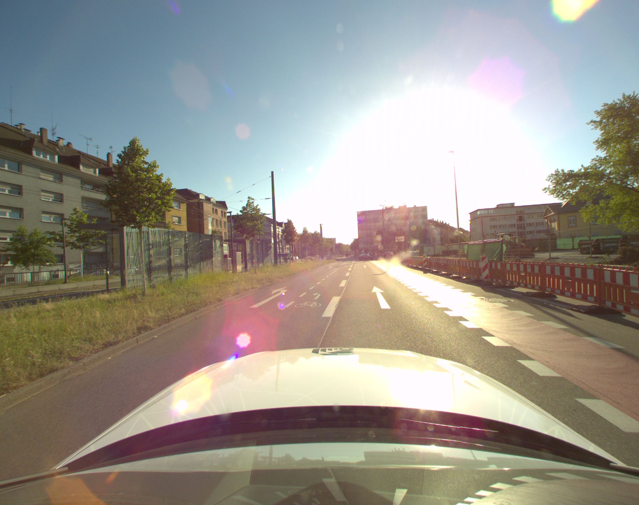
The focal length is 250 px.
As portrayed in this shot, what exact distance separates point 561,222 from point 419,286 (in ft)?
240

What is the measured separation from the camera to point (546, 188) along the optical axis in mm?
33092

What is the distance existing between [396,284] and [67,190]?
47391 mm

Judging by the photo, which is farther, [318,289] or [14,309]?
[318,289]

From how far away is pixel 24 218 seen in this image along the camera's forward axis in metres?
32.5

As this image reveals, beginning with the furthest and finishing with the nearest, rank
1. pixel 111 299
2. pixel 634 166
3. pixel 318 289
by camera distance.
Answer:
pixel 634 166
pixel 318 289
pixel 111 299

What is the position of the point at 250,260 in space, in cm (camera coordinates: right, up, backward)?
(-573, -66, -2168)

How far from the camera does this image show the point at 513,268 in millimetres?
9610

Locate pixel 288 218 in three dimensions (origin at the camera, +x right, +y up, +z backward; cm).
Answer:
(-353, 381, -2945)

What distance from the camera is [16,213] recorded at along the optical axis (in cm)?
3188

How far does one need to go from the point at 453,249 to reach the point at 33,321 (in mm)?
43319

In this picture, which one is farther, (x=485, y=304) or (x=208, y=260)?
(x=208, y=260)

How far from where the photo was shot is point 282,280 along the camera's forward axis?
605 inches

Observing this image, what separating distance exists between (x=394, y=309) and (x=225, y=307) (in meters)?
5.15

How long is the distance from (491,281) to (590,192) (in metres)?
33.6

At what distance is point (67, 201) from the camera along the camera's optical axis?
37082 mm

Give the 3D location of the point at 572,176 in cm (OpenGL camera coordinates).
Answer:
(3102, 920, -3001)

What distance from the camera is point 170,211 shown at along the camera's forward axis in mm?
10010

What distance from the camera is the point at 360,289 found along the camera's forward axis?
11007 mm

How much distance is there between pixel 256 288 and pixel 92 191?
4628cm

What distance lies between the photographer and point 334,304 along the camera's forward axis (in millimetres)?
7901

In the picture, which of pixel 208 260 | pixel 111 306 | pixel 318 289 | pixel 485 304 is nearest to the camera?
pixel 485 304

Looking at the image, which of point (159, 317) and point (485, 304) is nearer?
point (159, 317)
